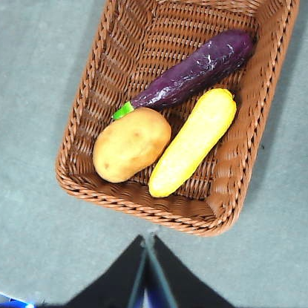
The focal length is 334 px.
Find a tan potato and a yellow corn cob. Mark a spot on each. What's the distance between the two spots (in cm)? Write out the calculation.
Tan potato: at (130, 143), depth ≈ 33.8 cm
Yellow corn cob: at (193, 140), depth ≈ 34.6 cm
Difference in the image plane ≈ 6.4 cm
Depth difference = 34.6 - 33.8 = 0.8 cm
Distance = √(difference in the image plane² + depth difference²) = √(6.4² + 0.8²) = 6.4 cm
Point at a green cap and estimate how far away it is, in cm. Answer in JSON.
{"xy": [123, 111], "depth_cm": 37.7}
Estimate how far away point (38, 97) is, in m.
0.432
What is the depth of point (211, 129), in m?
0.346
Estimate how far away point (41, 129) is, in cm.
42.7
